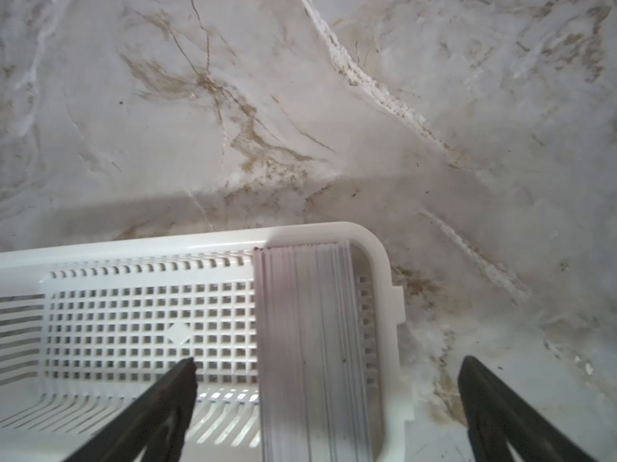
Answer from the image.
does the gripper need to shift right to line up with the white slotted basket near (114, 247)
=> No.
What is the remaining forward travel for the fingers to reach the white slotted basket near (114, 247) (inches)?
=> 2.5 in.
